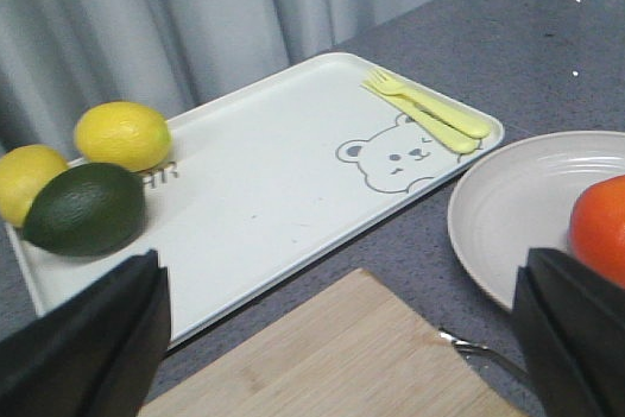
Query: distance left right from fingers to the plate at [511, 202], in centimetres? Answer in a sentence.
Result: For the fingers to line up with the plate at [511, 202], the hand should shift 12.7cm to the right.
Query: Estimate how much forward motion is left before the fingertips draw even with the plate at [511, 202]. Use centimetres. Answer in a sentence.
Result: Only counting the approach direction, the plate at [511, 202] is forward of the fingertip plane by 28.2cm.
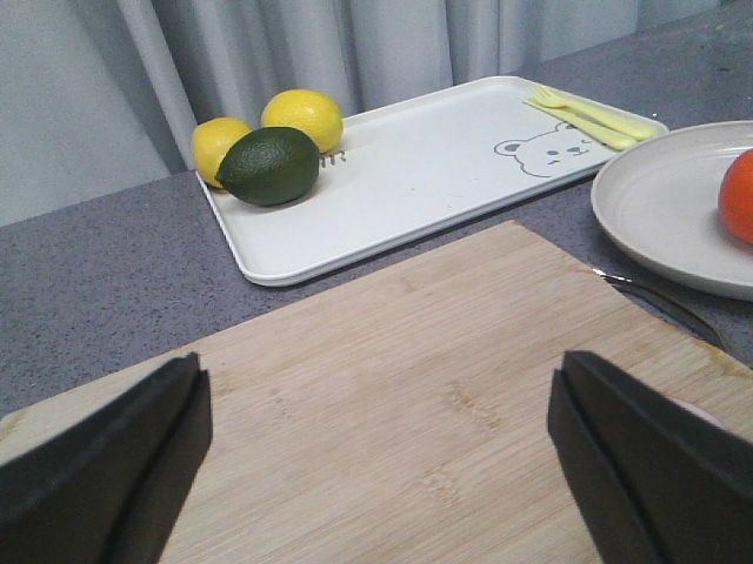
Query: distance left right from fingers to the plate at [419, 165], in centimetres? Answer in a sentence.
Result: For the fingers to line up with the plate at [419, 165], the hand should shift 4.4cm to the right.
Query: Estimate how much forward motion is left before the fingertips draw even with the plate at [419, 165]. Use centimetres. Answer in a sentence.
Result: Only counting the approach direction, the plate at [419, 165] is forward of the fingertip plane by 41.9cm.
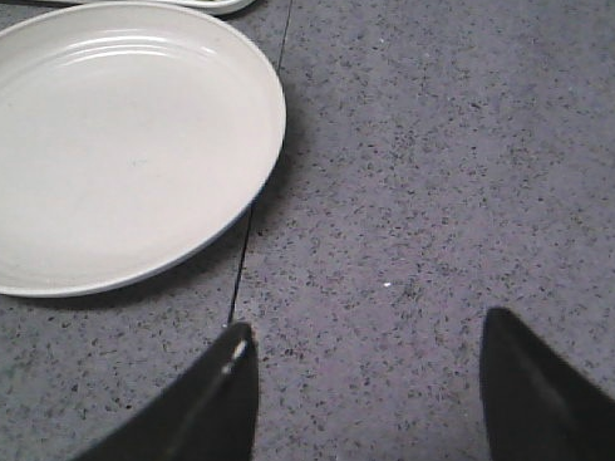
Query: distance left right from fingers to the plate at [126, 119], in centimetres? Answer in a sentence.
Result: For the fingers to line up with the plate at [126, 119], the hand should shift 13.7cm to the left.
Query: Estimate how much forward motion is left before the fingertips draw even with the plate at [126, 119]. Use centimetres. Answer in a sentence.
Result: Only counting the approach direction, the plate at [126, 119] is forward of the fingertip plane by 24.8cm.
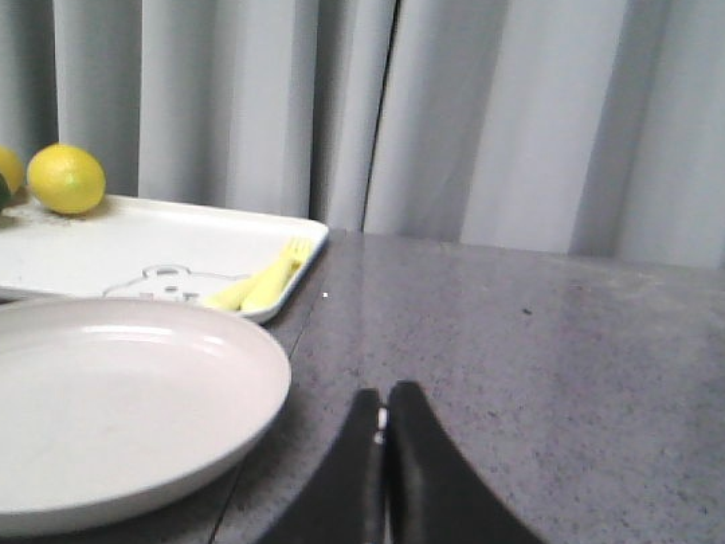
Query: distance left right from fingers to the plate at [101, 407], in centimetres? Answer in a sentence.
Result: For the fingers to line up with the plate at [101, 407], the hand should shift 14.2cm to the left.
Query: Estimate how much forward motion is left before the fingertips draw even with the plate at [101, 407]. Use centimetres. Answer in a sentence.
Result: Only counting the approach direction, the plate at [101, 407] is forward of the fingertip plane by 18.5cm.
